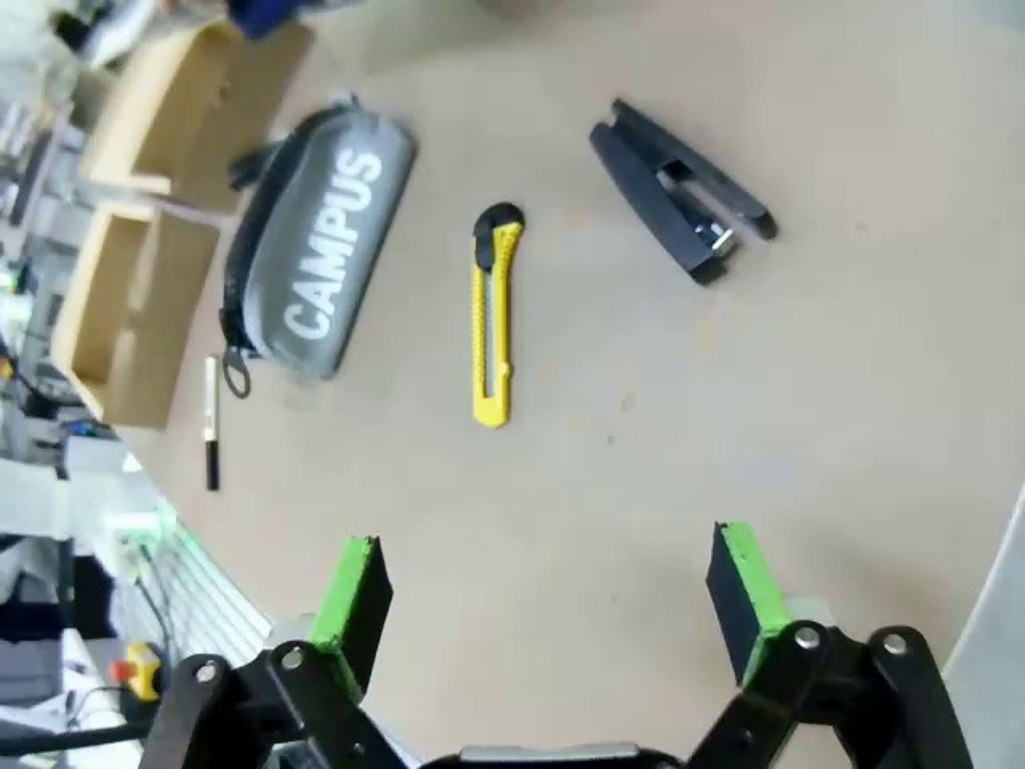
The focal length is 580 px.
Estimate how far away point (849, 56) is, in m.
0.27
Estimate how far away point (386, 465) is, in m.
0.41
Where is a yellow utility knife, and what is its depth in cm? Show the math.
Position in the image: (498, 313)
Opposite edges: (484, 424), (501, 202)
Size in pixels = √((501 - 484)² + (424 - 202)²) = 223 px
True size ≈ 14.6 cm
Depth = focal length × true size / size in pixels = 580 × 14.6 / 223 = 38.0 cm
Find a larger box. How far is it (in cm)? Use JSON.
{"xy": [138, 313], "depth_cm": 52.6}
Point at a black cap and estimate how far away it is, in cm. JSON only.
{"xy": [213, 467], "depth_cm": 52.0}
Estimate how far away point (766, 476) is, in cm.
27.5
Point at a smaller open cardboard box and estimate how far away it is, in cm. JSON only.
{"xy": [194, 79], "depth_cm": 61.3}
